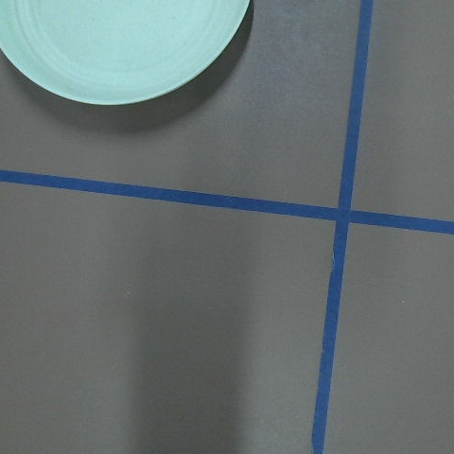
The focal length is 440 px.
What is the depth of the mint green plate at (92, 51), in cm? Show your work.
Physical span ≈ 17.9 cm
Edges: (4, 52), (220, 52)
Apparent span = 220 − 4 = 216 px
Distance from the camera = focal length × physical span ÷ apparent span = 440 × 17.9 ÷ 216 = 36.5 cm
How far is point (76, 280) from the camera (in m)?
0.374
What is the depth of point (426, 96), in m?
0.359
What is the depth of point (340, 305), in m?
0.357
